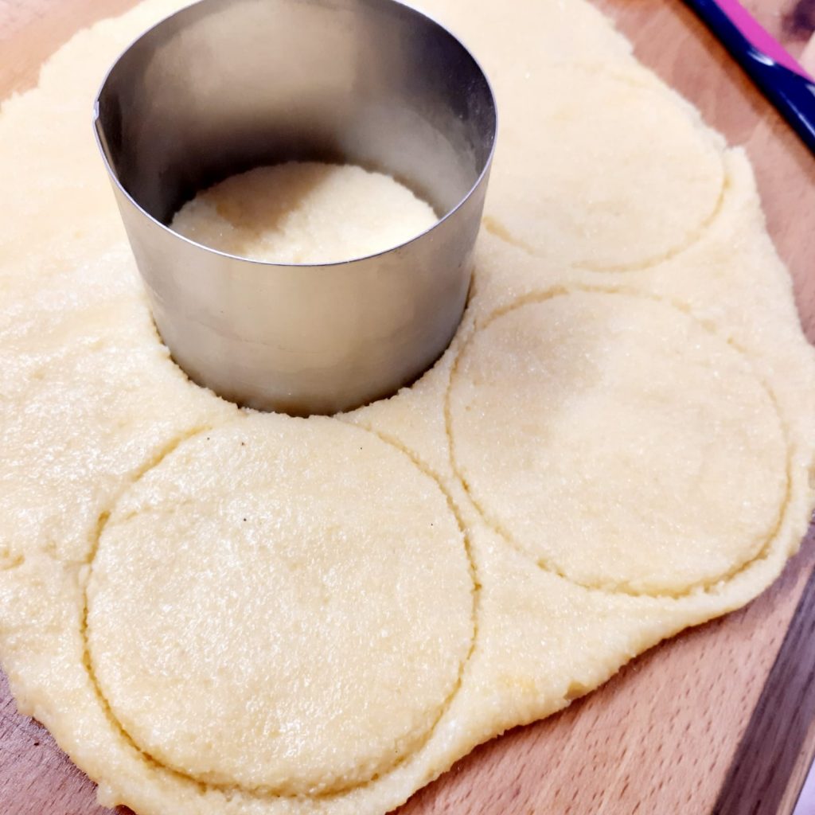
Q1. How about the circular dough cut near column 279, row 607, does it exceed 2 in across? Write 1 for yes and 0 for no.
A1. 1

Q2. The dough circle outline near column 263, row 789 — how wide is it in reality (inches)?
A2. 3.0

